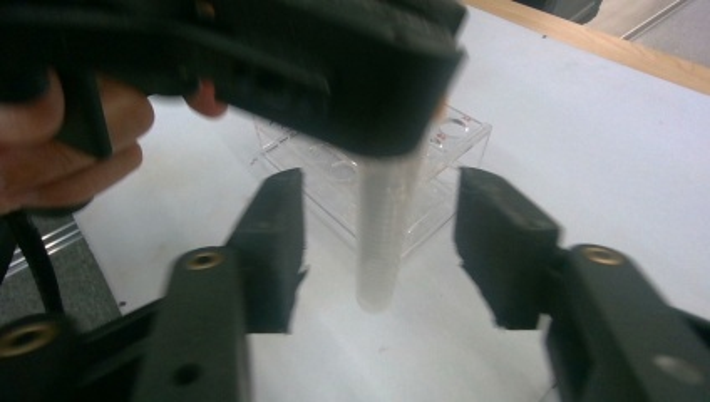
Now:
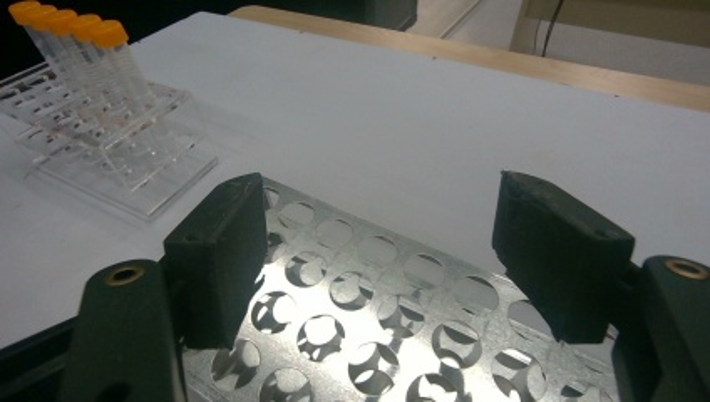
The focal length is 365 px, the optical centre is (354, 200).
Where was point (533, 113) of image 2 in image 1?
out of view
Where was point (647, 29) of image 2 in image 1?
out of view
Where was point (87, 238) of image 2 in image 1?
[323, 269]
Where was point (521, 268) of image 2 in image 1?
on the gripper
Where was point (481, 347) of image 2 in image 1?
out of view
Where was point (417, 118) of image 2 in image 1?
out of view
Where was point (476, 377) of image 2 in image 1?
out of view
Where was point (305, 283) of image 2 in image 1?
out of view
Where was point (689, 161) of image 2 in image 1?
out of view
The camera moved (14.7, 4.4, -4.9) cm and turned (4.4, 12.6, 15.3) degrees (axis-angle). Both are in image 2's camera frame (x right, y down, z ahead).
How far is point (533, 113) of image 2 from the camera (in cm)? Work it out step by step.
Match in image 1: out of view, so can't triangulate
Depth by eye: about 36.5 cm
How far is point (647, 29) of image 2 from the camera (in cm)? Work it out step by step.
Match in image 1: out of view, so can't triangulate
Depth by eye: about 121.9 cm
